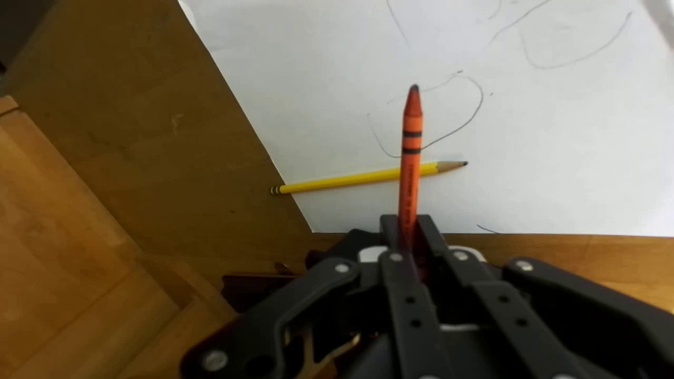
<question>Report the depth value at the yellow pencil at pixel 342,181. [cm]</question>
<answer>About 28.2 cm.</answer>
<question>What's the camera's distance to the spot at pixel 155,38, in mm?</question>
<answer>The camera is 297 mm from the spot at pixel 155,38.</answer>
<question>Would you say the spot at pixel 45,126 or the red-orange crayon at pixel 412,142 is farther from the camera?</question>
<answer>The farther one is the spot at pixel 45,126.</answer>
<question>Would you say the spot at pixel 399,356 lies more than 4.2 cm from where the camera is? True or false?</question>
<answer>True.</answer>
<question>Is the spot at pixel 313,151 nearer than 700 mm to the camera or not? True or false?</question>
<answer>True.</answer>
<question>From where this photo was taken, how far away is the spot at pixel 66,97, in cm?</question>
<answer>Somewhere near 43.0 cm.</answer>
